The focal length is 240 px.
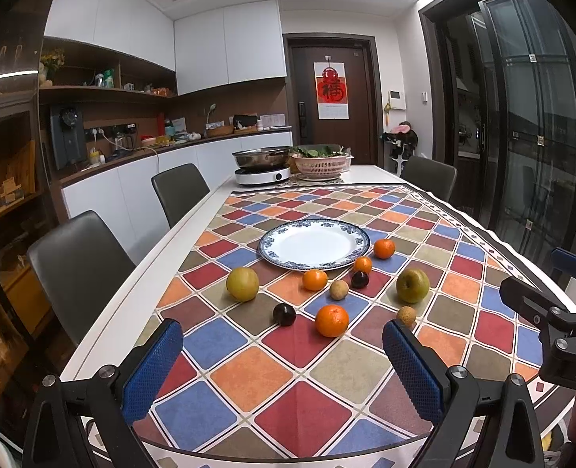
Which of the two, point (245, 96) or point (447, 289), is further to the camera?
point (245, 96)

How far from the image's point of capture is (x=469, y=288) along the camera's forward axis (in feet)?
1.017

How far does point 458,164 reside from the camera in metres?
1.775

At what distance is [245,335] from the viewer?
283 millimetres

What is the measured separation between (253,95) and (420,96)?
1628 mm

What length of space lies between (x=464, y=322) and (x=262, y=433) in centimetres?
28.5

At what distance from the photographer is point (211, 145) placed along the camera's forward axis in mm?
2059

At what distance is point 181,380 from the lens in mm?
217

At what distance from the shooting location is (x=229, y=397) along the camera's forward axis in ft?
0.654

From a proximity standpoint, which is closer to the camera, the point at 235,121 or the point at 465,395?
the point at 465,395

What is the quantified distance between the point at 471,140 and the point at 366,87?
1.347 m

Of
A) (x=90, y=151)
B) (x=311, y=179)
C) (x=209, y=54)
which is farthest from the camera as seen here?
(x=209, y=54)

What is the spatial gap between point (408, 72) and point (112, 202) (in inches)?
107.57

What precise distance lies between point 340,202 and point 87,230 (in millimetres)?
890

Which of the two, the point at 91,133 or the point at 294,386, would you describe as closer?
the point at 294,386

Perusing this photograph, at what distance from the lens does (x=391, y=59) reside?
1939mm

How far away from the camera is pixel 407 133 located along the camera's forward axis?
2053 mm

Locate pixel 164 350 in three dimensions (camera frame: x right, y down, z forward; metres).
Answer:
(-0.051, 0.047, 0.083)

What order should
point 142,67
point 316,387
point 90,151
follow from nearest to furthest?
point 316,387 → point 90,151 → point 142,67

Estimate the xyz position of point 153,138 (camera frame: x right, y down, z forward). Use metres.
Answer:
(-1.080, -0.797, 1.647)

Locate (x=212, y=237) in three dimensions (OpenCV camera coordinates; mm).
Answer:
(-182, 8, 566)

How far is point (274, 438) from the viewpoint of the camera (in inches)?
6.20

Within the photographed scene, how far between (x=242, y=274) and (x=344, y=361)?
0.180 m
